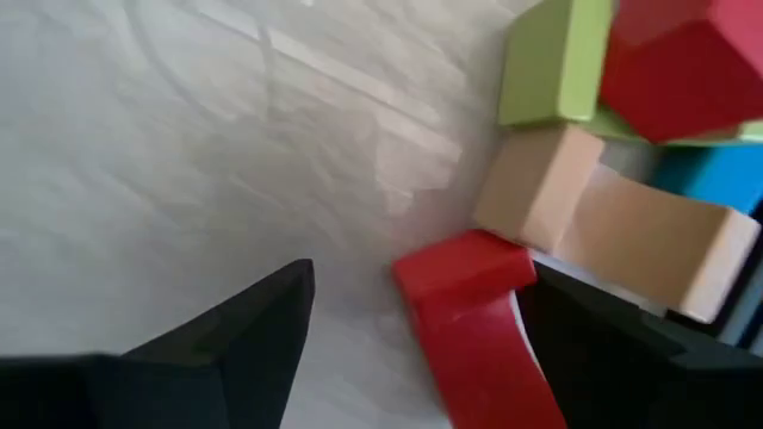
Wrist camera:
Viewing this photo the right way up, on which side of the red block seen at (682,82) does the green block seen at (560,31) appear: left or right?
A: left
B: right
Answer:
A
Turn this photo upside down. Is the red block seen at (682,82) then to the left or right of the gripper?
A: right
B: left
Answer:
B
